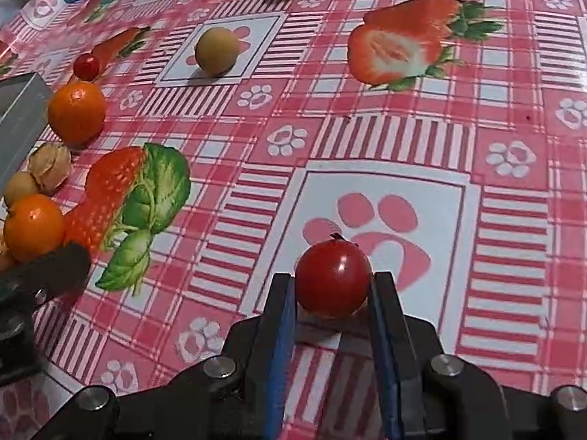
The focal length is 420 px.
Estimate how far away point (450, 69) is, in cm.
18.9
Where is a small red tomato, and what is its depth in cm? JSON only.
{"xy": [334, 268], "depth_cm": 11.3}
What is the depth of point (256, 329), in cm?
8.9
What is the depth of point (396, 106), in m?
0.182
